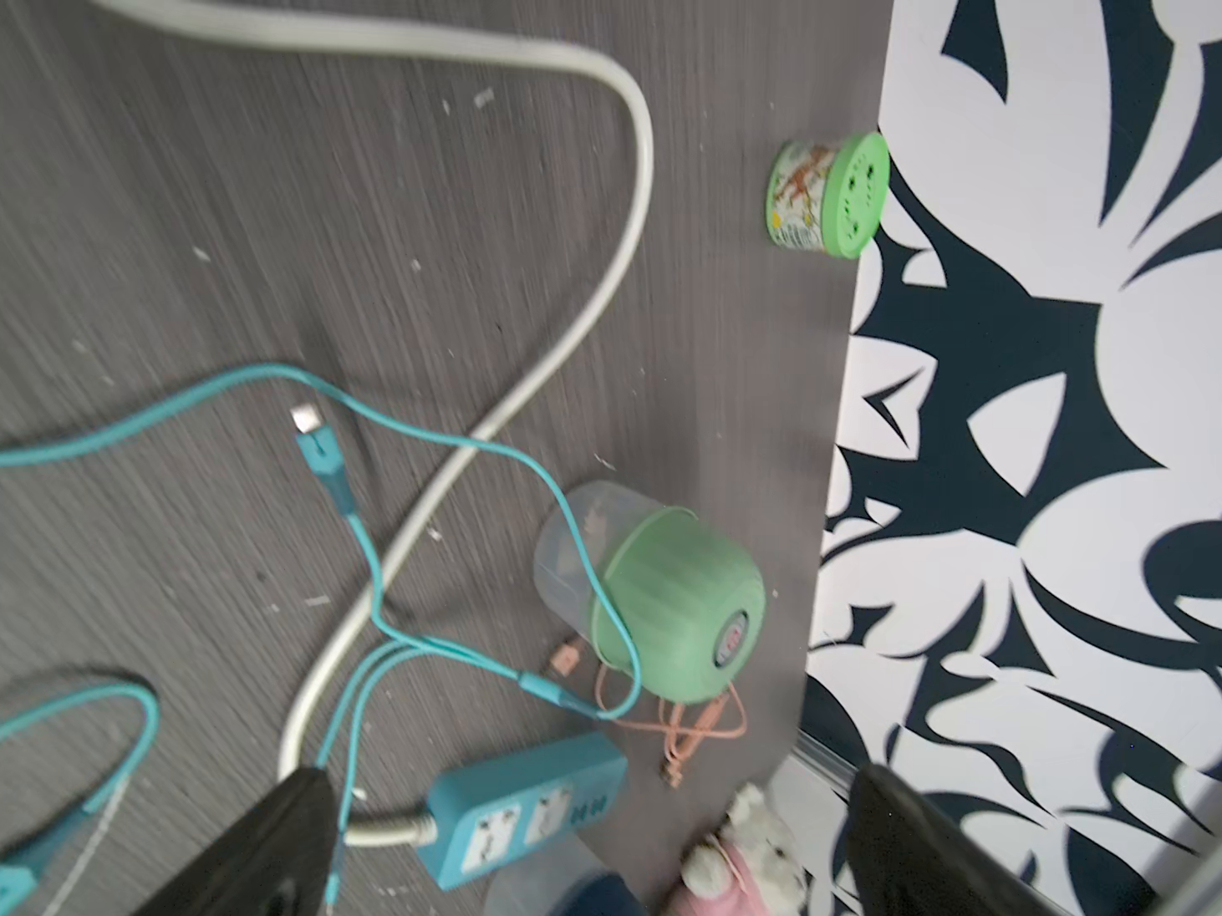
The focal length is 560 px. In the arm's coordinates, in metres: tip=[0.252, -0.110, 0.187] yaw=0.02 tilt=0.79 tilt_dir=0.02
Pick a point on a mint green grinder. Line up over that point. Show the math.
Mint green grinder: at (684, 582)
Spot straight below the gripper: (245, 474)
Gap right in the picture ≈ 0.139 m
Gap up in the picture ≈ -0.067 m
Picture right, in the arm's axes = (cos(yaw), sin(yaw)) = (cos(0.02), sin(0.02)) = (1.000, 0.020)
Picture up, in the arm's axes = (-sin(yaw), cos(yaw)) = (-0.020, 1.000)
Move = gap right × picture right + gap up × picture up = 0.139 × (1.000, 0.020) + (-0.067) × (-0.020, 1.000) = (0.140, -0.064) m
Target = tip + move = (0.252, -0.110) + (0.140, -0.064) = (0.392, -0.174) m
Distance to move = √(0.140² + (-0.064)²) = 0.154 m
Lined up already (within 0.02 m)? 0.154 ≥ 0.02, so no
